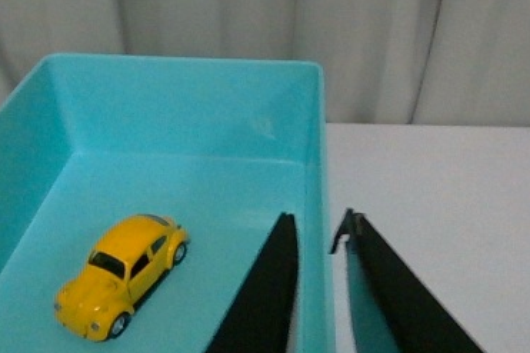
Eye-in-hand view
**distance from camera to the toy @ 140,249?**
Approx. 38.0 centimetres

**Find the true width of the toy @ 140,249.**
Approx. 4.7 centimetres

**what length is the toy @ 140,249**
Approx. 9.7 centimetres

